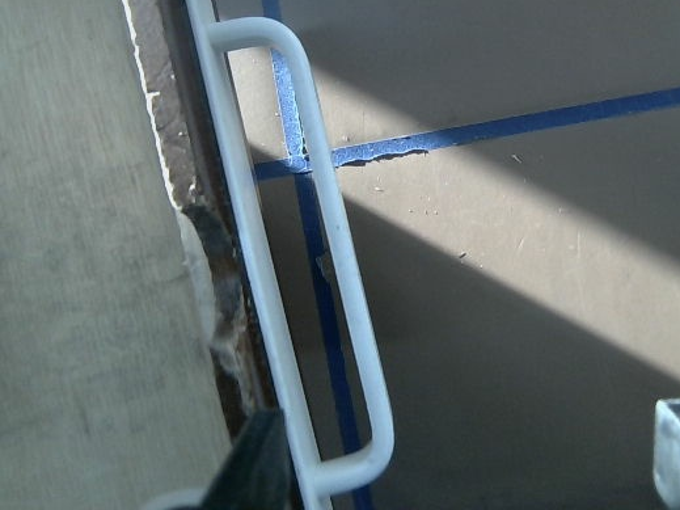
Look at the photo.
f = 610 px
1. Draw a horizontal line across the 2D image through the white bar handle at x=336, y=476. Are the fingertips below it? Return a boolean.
False
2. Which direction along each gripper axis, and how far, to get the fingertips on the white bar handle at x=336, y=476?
Left 0.041 meters, down 0.040 meters and forward 0.040 meters
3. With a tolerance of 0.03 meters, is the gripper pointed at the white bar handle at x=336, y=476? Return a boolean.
False
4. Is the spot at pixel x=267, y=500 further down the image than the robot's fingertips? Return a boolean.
True
